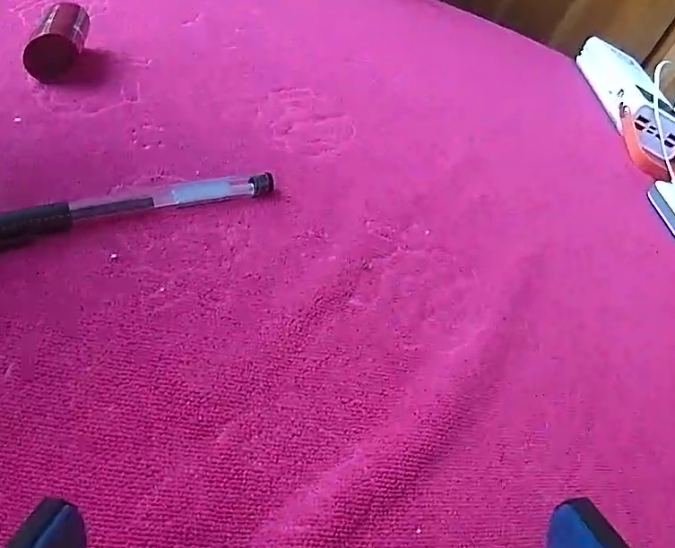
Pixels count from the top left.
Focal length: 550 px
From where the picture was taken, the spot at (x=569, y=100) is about 43.8 cm away.
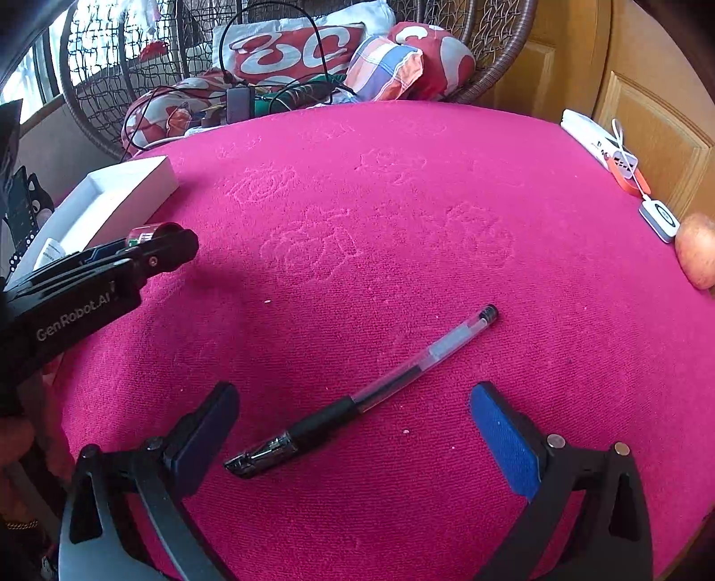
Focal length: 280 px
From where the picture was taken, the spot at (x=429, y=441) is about 10.3 cm away.
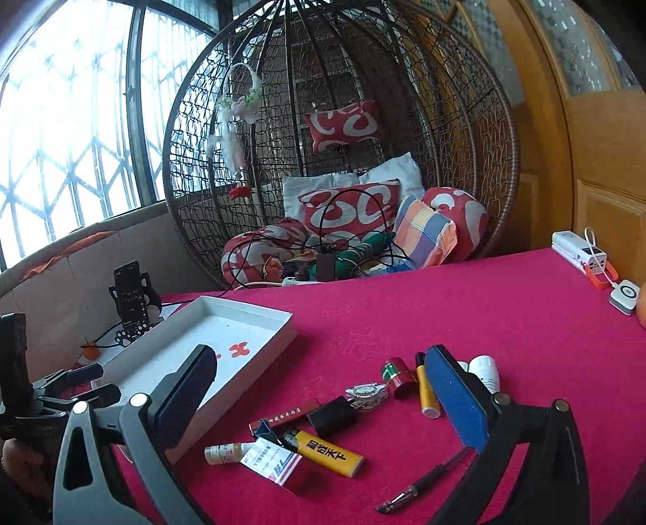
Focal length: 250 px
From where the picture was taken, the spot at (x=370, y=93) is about 81.4 cm away.
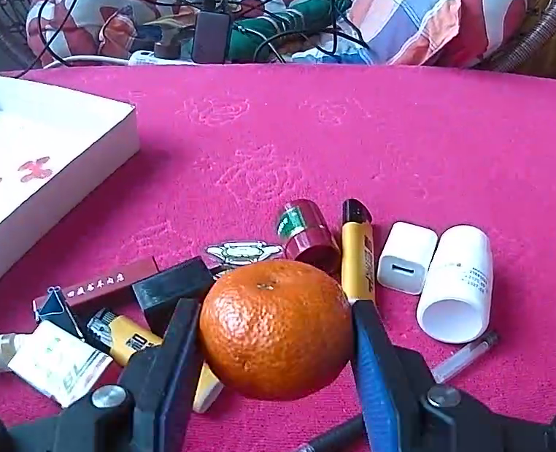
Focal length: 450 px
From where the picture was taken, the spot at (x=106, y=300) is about 23.9 cm away.
